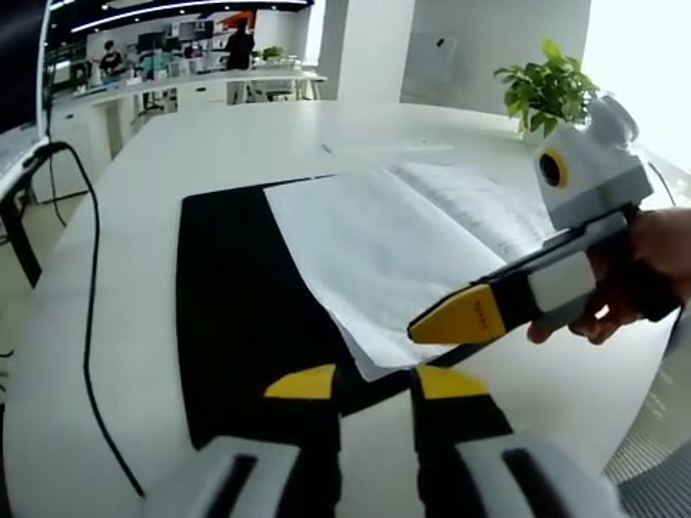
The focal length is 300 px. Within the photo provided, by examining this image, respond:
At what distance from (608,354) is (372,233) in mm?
269

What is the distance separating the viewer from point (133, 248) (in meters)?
0.27

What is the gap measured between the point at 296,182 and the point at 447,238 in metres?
0.22

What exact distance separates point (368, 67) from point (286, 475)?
10.220ft

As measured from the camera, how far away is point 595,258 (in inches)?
4.45

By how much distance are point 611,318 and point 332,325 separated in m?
0.20

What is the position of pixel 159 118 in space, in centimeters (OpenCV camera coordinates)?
(-62.2, -43.3, 76.6)

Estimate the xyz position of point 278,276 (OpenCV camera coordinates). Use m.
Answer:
(-0.058, 0.016, 0.255)

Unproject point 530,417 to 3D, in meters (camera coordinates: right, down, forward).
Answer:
(0.119, 0.111, 0.154)

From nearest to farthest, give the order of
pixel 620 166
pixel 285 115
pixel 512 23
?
pixel 620 166
pixel 285 115
pixel 512 23

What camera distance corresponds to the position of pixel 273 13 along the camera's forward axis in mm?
4894

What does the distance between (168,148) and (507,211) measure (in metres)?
0.64

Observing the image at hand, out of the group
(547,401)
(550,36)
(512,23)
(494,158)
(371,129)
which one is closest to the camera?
(547,401)

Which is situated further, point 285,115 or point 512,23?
point 512,23

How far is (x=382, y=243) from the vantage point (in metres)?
0.30

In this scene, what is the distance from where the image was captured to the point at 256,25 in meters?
4.98

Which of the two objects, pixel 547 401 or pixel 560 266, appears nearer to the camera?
pixel 560 266

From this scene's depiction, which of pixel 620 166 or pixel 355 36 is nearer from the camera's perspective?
pixel 620 166

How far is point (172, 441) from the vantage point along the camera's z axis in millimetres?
133

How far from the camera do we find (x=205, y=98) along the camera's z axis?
6.106 feet

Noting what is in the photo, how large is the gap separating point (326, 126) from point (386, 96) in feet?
8.44

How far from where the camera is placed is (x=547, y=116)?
0.67 metres

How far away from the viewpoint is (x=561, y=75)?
24.45 inches
